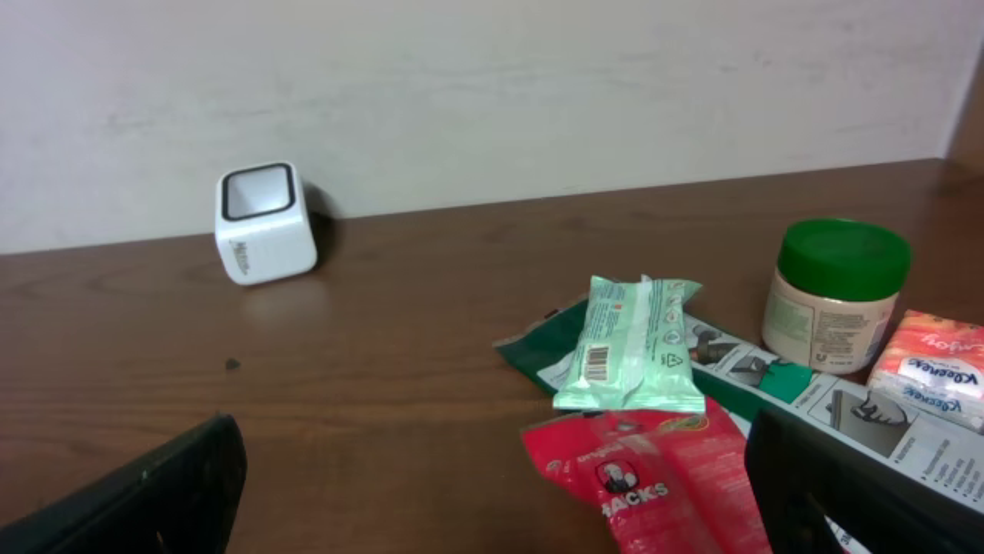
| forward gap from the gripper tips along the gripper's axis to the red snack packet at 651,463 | 0.098 m |
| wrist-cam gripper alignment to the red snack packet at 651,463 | right by 0.074 m, down by 0.100 m |
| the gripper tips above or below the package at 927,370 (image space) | below |
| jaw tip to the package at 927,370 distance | 0.307 m |
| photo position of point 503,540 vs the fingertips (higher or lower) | lower |
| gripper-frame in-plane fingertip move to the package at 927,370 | right by 0.246 m, down by 0.092 m |
